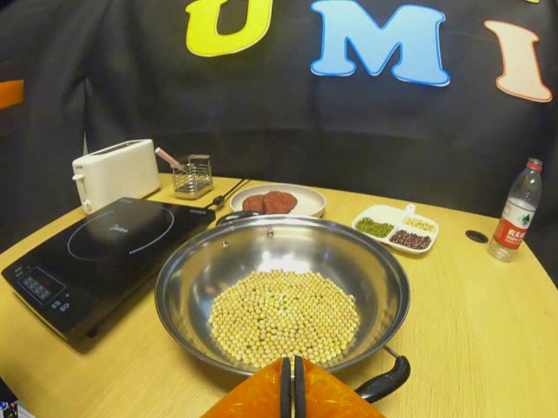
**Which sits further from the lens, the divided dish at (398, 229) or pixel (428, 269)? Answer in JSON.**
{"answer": "divided dish at (398, 229)"}

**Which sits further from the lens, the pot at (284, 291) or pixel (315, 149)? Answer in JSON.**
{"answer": "pixel (315, 149)"}

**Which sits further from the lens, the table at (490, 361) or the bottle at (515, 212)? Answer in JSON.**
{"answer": "bottle"}

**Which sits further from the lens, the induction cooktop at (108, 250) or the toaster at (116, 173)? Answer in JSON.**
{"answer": "toaster"}

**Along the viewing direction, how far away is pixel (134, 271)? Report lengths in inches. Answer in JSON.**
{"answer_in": 12.9}

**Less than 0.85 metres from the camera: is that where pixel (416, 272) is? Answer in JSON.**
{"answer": true}

